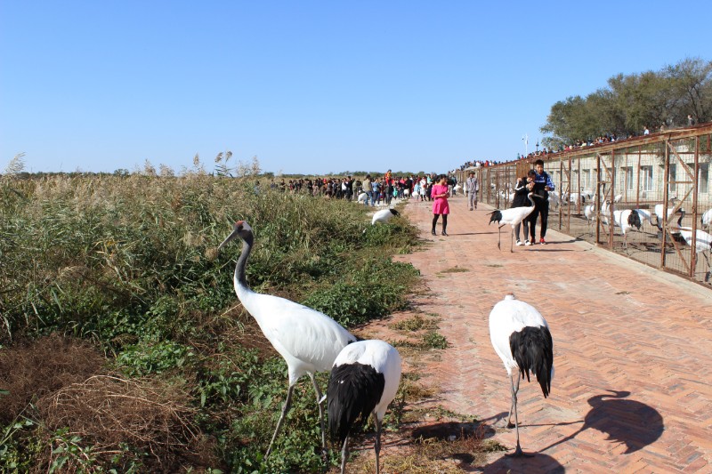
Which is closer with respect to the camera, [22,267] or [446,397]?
[446,397]

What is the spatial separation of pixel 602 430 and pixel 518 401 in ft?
2.53

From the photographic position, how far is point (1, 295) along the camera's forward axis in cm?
594

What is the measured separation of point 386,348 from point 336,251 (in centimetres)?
835

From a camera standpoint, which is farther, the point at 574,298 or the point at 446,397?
the point at 574,298

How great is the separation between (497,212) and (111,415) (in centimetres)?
1060

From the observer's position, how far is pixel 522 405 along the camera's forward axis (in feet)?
16.3

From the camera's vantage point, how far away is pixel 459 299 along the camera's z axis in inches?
341

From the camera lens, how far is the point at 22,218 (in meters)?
7.20

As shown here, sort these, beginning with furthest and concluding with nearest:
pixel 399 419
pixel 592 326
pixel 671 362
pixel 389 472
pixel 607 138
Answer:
pixel 607 138, pixel 592 326, pixel 671 362, pixel 399 419, pixel 389 472

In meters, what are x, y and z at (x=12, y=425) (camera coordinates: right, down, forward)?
(-2.38, 1.31, 3.93)

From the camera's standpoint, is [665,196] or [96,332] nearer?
[96,332]

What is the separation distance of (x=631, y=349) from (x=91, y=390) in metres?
5.38

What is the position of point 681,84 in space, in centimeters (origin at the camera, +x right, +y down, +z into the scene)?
(2301, -1083, 4003)

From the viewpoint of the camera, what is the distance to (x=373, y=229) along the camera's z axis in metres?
15.1

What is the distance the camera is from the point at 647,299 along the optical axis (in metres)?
8.27

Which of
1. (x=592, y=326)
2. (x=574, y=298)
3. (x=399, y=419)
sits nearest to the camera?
(x=399, y=419)

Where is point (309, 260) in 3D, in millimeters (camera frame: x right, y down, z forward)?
(-837, 414, 10133)

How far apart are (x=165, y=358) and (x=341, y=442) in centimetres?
240

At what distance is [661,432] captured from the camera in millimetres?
4391

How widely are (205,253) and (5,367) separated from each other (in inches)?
142

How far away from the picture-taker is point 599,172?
41.8ft

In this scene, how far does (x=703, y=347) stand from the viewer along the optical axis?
244 inches
